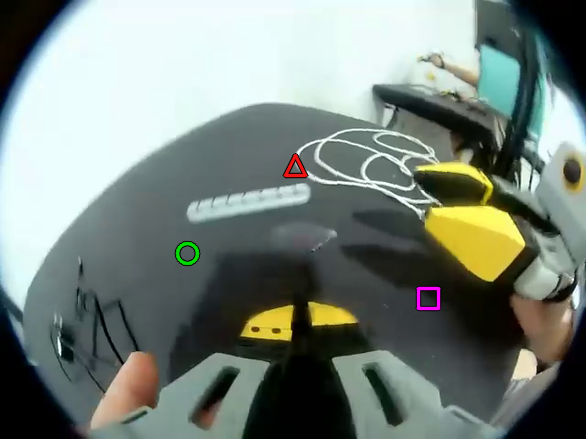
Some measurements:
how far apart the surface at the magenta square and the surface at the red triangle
~203 millimetres.
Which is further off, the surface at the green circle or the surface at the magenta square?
The surface at the green circle.
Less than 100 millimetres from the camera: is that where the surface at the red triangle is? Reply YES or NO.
NO.
